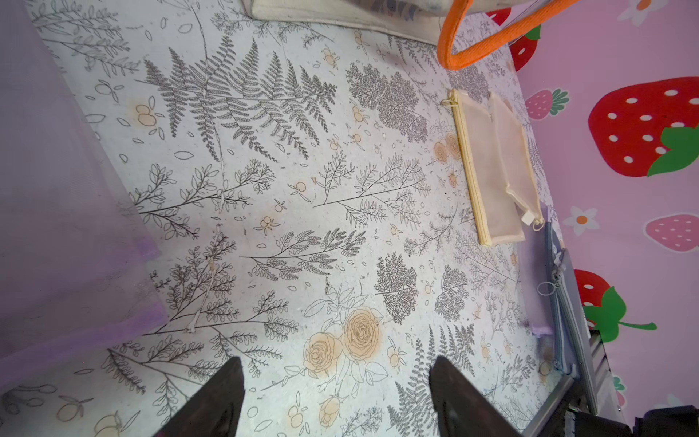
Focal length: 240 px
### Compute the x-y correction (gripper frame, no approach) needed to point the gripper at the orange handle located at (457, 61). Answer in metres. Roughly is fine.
Right 0.12 metres, up 0.12 metres

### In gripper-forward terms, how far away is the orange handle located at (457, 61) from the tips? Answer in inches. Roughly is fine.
9 inches

